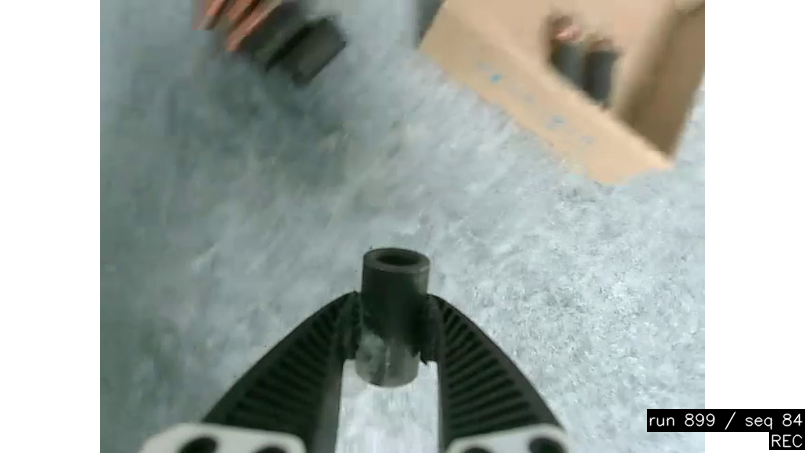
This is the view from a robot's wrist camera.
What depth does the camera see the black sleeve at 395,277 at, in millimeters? 117mm.
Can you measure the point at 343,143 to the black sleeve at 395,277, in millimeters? 137mm or so.
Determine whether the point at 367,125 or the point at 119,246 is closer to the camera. It's the point at 119,246.
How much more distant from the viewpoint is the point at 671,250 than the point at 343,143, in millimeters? It's 53mm farther away.
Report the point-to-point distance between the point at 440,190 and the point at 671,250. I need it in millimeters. They're about 167mm apart.
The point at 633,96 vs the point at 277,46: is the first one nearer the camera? No.
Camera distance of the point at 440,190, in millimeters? It's roughly 248mm from the lens.
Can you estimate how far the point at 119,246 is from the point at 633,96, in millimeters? The distance is about 318mm.
